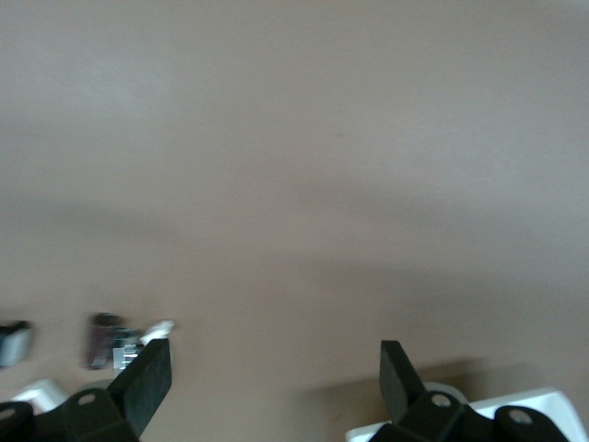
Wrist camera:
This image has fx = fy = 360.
Q: Guess how far the spot at (266, 300) is from the lens. I need it in m. Round it. Leave out the unit.
A: 0.45
Q: Quick one: depth of the spot at (134, 155)? I need it in m. Round it. Leave out the unit.
A: 0.40
Q: From the viewpoint of this shot, is the spot at (400, 360) under 0.05m away? Write 1 for yes and 0 for no.
A: 0
Q: What distance is the spot at (431, 213) from the camera at? I need it in m. Round it. Leave out the unit.
A: 0.44
Q: The spot at (183, 94) — depth? I need it in m. Round it. Leave out the unit.
A: 0.39
Q: From the camera's point of view, is the spot at (45, 330) more than 0.2m away? Write 1 for yes and 0 for no.
A: 1
Q: What's the camera's distance to the spot at (373, 401)? I need it in m. Round it. Leave out the unit.
A: 0.50
